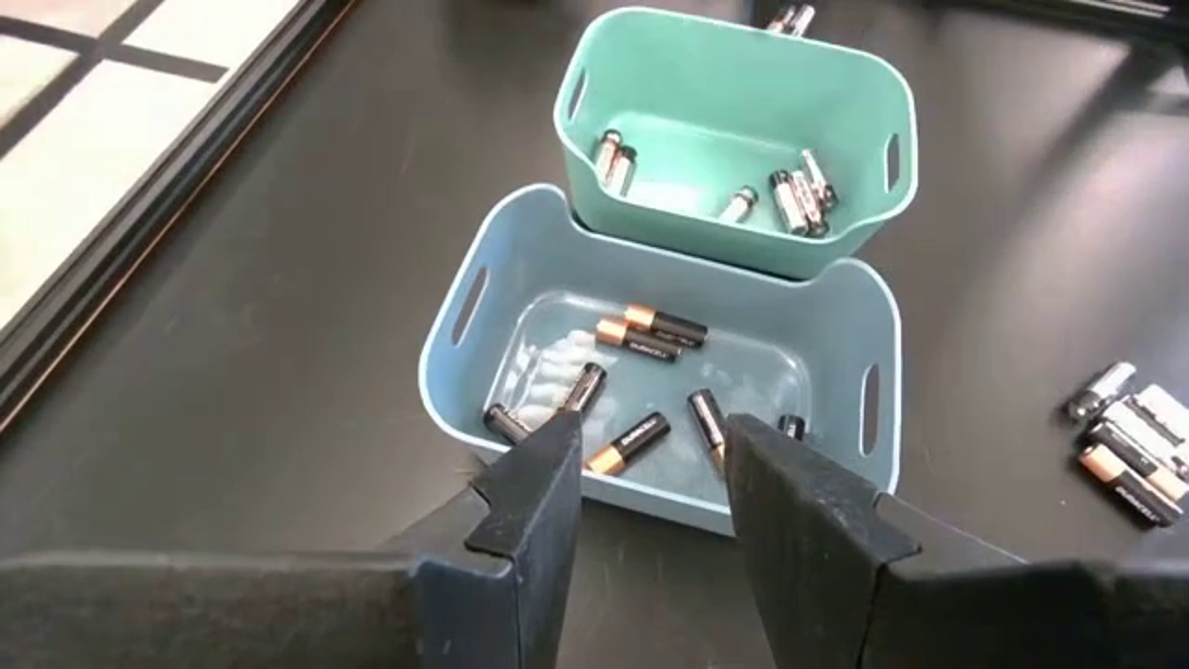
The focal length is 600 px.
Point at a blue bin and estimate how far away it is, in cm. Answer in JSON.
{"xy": [799, 355], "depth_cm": 34.3}
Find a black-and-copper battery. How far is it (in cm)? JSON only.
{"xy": [614, 333], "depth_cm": 33.9}
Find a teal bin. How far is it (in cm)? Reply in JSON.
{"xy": [719, 93], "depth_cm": 41.8}
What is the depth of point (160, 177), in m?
0.38
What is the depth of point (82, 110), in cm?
150.4
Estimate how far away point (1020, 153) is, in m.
0.46
